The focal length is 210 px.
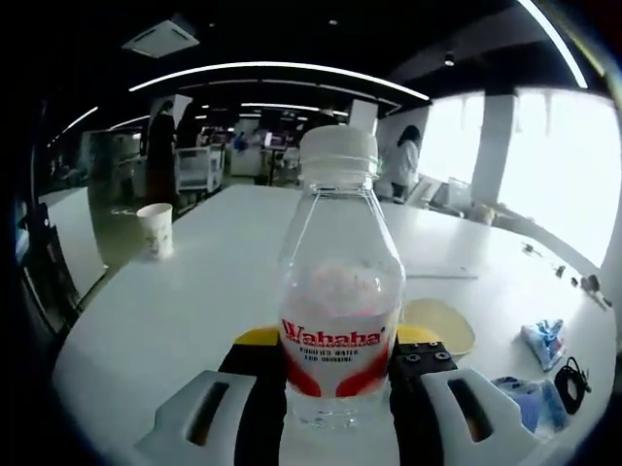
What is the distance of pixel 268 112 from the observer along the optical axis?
8.875ft

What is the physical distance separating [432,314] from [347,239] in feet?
0.488

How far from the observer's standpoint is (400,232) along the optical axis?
58.6cm

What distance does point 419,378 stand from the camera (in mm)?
55

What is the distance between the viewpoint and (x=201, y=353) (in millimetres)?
154

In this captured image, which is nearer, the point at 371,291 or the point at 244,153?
the point at 371,291

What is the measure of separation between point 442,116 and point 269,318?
4.470 m

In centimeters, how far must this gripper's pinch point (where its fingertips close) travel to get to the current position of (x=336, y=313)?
6.2

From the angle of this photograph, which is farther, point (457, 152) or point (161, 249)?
point (457, 152)

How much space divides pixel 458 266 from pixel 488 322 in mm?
204

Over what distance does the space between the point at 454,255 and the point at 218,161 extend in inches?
129.37

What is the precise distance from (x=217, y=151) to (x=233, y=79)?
250.8cm

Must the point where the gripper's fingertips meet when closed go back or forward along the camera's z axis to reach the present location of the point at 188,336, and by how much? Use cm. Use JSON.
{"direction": "forward", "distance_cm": 4.1}

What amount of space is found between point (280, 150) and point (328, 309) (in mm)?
3468

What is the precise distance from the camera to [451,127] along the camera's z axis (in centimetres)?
290.0

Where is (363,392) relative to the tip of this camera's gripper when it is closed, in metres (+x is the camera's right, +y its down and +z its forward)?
(0.018, 0.020, -0.050)

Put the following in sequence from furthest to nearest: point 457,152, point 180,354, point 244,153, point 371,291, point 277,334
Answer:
point 244,153, point 457,152, point 180,354, point 277,334, point 371,291

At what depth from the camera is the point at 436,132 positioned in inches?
131.28

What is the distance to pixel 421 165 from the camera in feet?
12.698

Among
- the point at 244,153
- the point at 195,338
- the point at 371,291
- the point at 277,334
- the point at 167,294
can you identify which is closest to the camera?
the point at 371,291

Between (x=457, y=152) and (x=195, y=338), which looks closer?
(x=195, y=338)

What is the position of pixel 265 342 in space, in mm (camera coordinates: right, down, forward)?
(-31, 49, 86)

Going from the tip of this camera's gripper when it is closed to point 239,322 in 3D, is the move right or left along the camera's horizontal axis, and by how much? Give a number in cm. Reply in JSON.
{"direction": "left", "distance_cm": 10.2}

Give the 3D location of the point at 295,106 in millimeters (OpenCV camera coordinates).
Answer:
(-874, -3338, 4333)

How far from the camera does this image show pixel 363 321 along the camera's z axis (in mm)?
69

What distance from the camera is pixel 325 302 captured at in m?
0.068

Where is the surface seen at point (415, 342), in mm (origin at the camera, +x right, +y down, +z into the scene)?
(39, 47, 81)
